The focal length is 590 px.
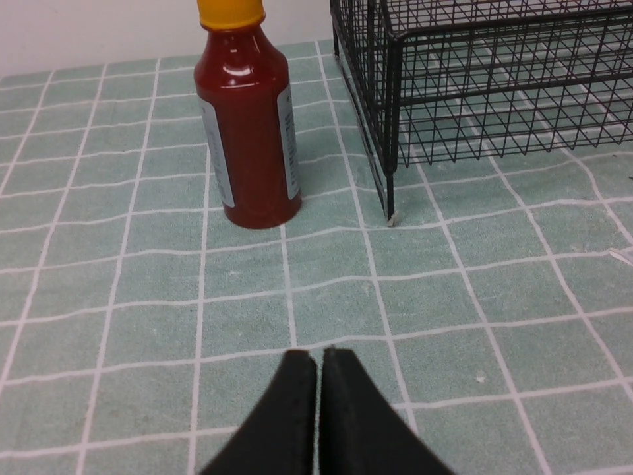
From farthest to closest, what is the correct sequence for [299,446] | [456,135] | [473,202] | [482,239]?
[456,135] → [473,202] → [482,239] → [299,446]

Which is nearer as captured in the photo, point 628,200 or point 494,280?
point 494,280

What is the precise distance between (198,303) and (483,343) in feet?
0.49

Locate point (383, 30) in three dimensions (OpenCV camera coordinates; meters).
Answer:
(0.034, -0.106, 0.307)

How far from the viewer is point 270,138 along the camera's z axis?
326 millimetres

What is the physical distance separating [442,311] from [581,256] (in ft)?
0.29

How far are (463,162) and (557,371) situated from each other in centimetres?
16.8

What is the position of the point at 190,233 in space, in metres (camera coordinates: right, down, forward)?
(-0.077, -0.002, 0.365)

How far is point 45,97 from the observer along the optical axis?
0.51 m

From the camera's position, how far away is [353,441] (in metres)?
0.08

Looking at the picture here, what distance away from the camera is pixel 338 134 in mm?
436

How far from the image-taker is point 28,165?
17.03 inches

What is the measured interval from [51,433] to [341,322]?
0.473 ft

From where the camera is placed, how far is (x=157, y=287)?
0.33 m

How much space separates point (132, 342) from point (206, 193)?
12.6cm

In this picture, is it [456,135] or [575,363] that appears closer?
[575,363]

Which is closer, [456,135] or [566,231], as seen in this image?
[566,231]

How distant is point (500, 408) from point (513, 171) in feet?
0.59

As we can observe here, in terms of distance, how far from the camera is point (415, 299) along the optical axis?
0.31 meters

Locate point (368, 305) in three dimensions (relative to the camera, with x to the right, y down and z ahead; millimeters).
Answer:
(27, 36, 312)

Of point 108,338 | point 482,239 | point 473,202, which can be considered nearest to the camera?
point 108,338

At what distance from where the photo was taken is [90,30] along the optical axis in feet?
1.75

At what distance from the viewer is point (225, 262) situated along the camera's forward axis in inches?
13.56
